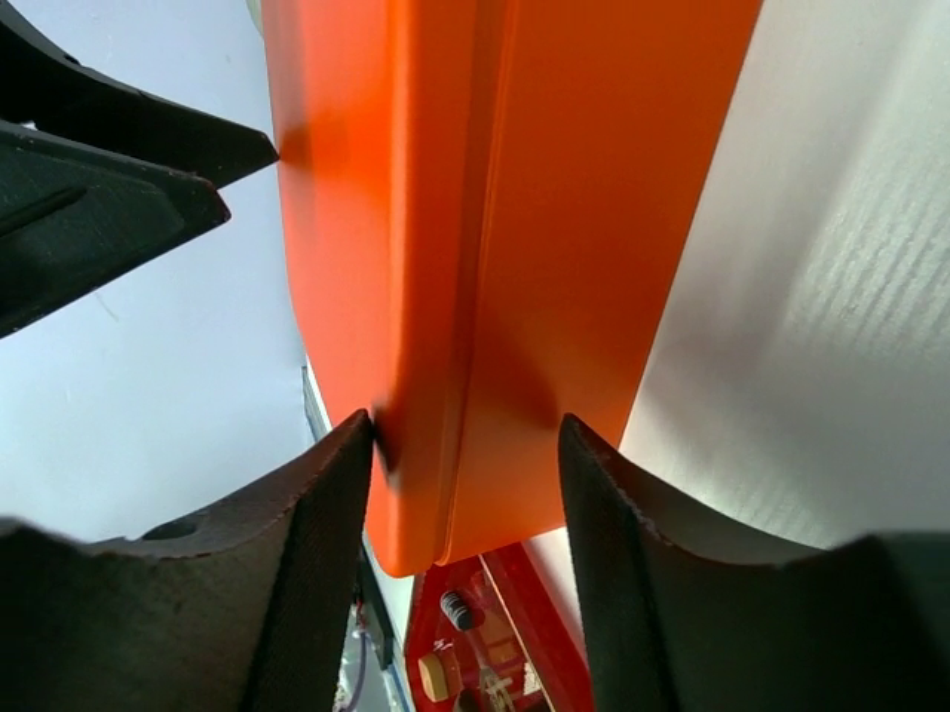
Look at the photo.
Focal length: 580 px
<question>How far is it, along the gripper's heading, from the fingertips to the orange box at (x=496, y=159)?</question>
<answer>0.4 inches</answer>
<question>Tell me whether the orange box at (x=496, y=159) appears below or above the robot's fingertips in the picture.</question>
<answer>above</answer>
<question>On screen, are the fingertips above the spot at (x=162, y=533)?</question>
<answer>yes</answer>
